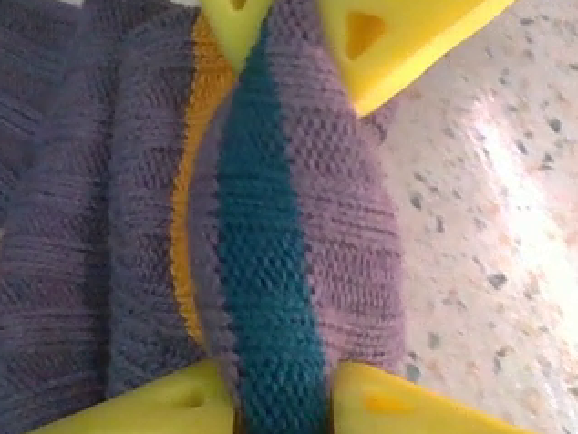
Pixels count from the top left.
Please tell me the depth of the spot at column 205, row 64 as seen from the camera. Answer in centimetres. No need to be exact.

approx. 10 cm

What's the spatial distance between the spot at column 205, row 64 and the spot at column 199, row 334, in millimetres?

approx. 38 mm

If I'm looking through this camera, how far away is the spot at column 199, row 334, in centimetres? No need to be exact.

approx. 9 cm

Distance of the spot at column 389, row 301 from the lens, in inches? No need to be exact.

approx. 4 in

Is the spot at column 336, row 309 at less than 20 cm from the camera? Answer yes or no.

yes

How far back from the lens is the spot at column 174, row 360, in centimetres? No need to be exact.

approx. 9 cm

